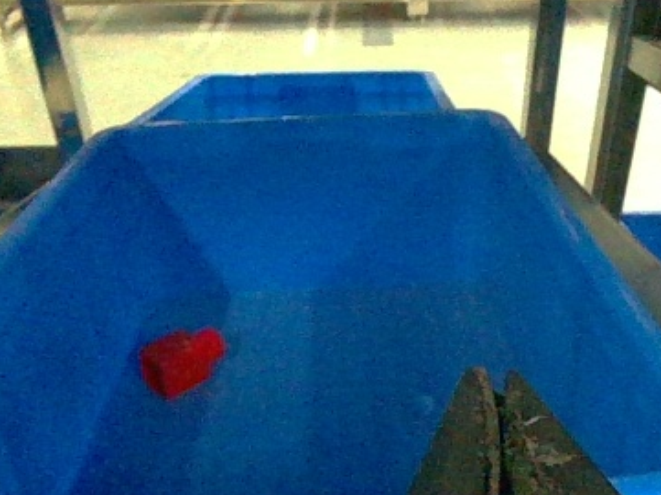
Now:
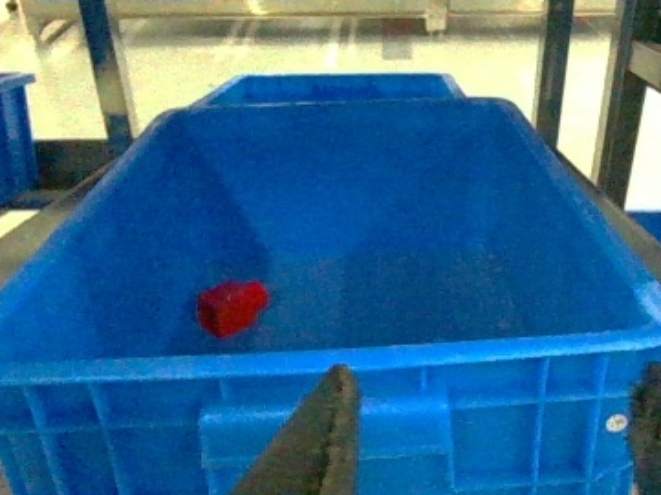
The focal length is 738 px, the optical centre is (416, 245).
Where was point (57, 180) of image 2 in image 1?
[4, 190]
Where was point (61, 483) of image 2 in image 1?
out of view
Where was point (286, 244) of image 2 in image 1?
[249, 277]
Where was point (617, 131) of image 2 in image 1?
[615, 133]
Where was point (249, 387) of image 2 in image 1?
out of view
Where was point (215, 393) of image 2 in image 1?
out of view
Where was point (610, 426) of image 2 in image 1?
out of view
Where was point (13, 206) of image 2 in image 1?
out of view
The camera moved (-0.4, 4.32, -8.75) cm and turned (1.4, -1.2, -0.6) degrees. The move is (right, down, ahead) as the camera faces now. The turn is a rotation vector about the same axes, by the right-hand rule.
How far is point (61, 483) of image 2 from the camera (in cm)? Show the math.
Same point in image 1: out of view, so can't triangulate
Estimated depth ≈ 32.1 cm
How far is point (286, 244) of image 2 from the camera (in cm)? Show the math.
Same point in image 1: (249, 277)
Lens distortion: small
Corrected for the turn = (249, 277) rotated by (-1.4, 1.2, 0.6) degrees = (265, 293)
Disparity in y = 293 − 244 = 49 px
Pixels from centre = 293 − 245 = 48 px
Depth = (focal length × move down − pixels from centre × move ahead) ÷ disparity = (738 × 4.32 − 48 × (-8.75)) ÷ 49 = (3188.16 − (-420)) ÷ 49 = 3608.16 ÷ 49 = 73.6 cm
